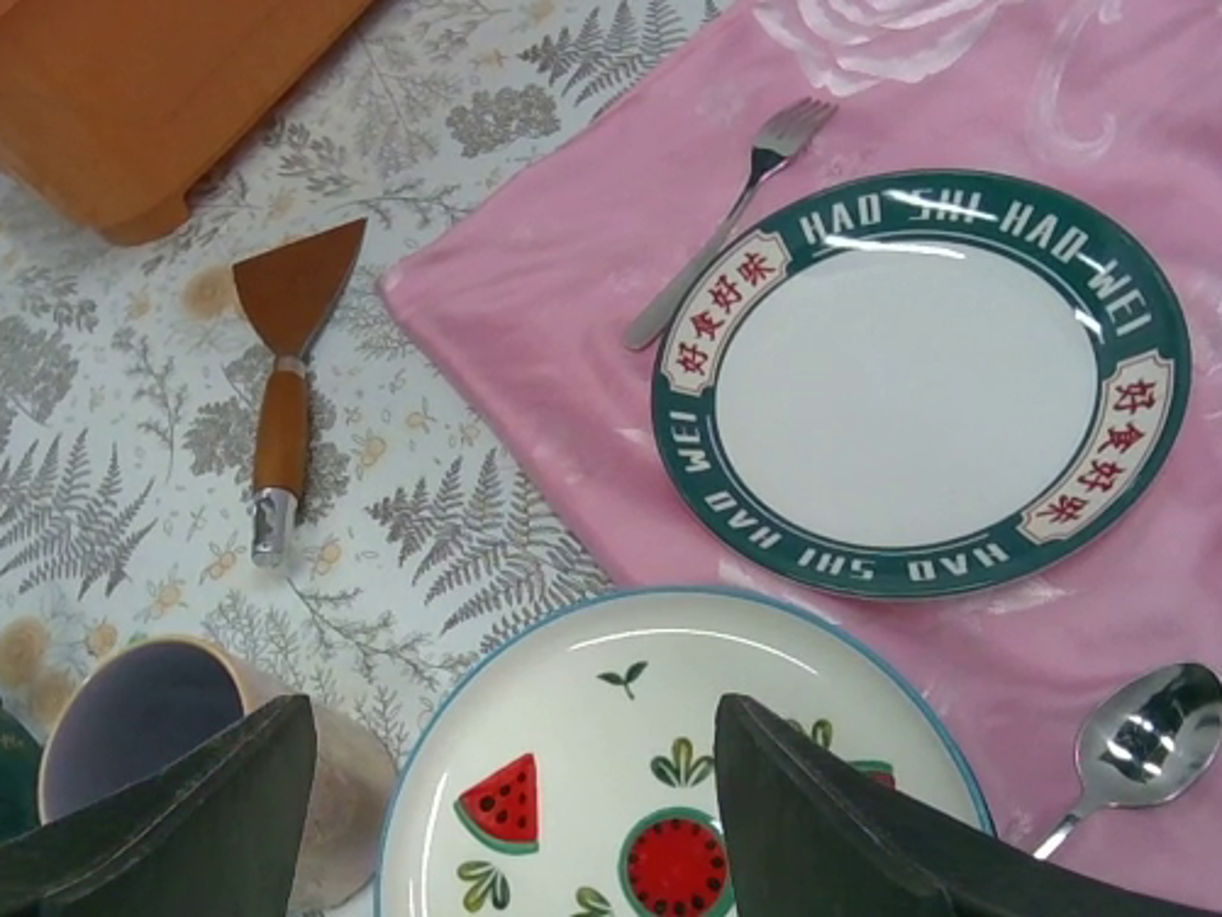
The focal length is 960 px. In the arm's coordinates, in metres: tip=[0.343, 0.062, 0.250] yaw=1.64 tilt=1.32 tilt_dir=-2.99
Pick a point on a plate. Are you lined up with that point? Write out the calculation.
Plate: at (923, 379)
Where the gripper would land if lowered straight down: (700, 888)
Error right in the image: about 0.103 m
Error up in the image: about 0.200 m
Image right, in the arm's axes = (cos(yaw), sin(yaw)) = (cos(1.64), sin(1.64)) = (-0.069, 0.998)
Image up, in the arm's axes = (-sin(yaw), cos(yaw)) = (-0.998, -0.069)
Move = error right * image right + error up * image up = 0.103 * (-0.069, 0.998) + 0.200 * (-0.998, -0.069) = (-0.207, 0.089) m
New position = tip + move = (0.343, 0.062) + (-0.207, 0.089) = (0.136, 0.151) m
Length of the move = sqrt((-0.207)^2 + 0.089^2) = 0.225 m
Lined up (within 0.02 m)? 0.225 >= 0.02, so no
